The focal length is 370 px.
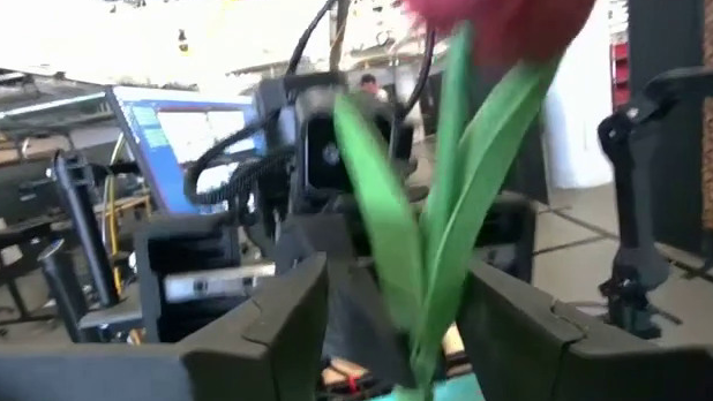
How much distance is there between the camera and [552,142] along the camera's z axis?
13.273ft

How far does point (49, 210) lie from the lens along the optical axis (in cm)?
343.5

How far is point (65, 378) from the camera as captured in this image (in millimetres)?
35

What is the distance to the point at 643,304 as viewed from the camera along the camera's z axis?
66.7 centimetres

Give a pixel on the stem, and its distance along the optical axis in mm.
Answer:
(429, 326), 102 mm

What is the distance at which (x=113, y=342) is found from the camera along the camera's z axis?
97.5 cm

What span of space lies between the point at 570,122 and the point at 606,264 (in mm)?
1783

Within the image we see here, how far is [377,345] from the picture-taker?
0.377 ft

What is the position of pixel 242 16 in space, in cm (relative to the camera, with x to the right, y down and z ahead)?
(-114.4, -185.2, 375.5)

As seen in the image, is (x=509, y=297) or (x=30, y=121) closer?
(x=509, y=297)

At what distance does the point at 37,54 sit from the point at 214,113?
10.375 ft

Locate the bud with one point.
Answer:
[505,15]

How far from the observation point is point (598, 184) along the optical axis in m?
3.93

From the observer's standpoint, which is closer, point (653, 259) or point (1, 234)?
point (653, 259)

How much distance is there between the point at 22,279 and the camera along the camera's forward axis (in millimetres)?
3815

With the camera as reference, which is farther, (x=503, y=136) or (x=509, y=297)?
(x=503, y=136)

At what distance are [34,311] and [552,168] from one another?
5429 millimetres

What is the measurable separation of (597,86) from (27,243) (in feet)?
18.34

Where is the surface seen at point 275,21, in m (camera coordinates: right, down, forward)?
(-0.842, -1.855, 3.862)
